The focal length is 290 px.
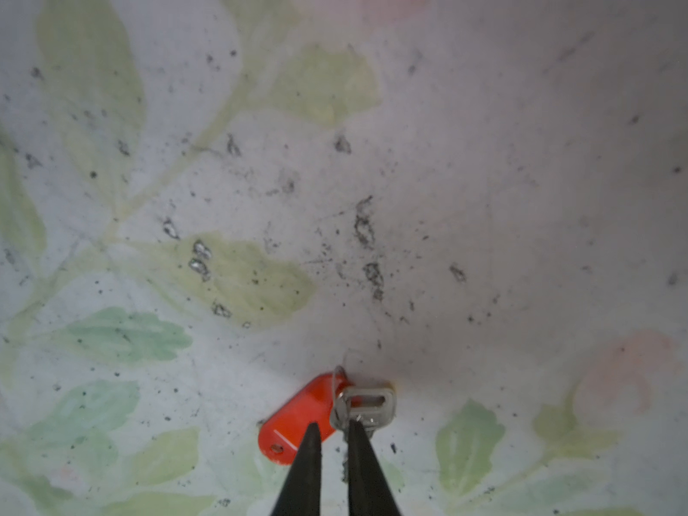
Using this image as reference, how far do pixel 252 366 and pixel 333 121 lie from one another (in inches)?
3.17

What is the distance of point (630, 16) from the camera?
0.239ft

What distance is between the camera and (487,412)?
0.370 feet

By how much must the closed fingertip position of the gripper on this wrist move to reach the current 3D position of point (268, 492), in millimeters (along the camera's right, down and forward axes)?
(-30, 45, 34)

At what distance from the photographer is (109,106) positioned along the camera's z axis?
75 millimetres

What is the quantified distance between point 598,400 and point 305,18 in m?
0.15

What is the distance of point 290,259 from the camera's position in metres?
0.09

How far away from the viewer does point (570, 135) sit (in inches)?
3.18

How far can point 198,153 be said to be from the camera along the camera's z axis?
0.08 meters

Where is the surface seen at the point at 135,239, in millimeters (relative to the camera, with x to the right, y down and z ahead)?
(-64, -5, 86)

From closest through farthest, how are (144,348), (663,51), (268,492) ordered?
1. (663,51)
2. (144,348)
3. (268,492)

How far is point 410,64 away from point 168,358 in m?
0.12

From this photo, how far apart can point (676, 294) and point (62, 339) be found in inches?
8.18

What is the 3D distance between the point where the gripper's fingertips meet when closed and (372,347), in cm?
3.1

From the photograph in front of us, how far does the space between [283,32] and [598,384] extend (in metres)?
0.15

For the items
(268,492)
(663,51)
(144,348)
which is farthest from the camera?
(268,492)

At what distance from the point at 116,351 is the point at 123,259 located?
35 millimetres

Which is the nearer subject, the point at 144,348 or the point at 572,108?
the point at 572,108

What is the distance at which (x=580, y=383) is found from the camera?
10.9 cm

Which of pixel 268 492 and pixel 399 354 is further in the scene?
pixel 268 492

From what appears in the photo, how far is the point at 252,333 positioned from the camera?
98 mm

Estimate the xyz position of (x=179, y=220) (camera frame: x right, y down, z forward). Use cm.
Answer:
(-4.9, -1.0, 8.5)

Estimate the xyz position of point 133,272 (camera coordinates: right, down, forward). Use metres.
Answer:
(-0.067, 0.005, 0.089)

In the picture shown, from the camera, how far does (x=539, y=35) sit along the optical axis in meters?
0.07

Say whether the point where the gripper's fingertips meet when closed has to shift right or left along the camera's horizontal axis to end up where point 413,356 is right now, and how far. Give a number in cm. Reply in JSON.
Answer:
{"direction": "right", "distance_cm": 2.9}

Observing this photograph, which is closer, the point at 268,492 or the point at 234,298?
the point at 234,298

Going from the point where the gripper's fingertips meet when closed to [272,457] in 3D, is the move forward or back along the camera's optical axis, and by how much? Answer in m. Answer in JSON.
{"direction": "forward", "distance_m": 0.022}
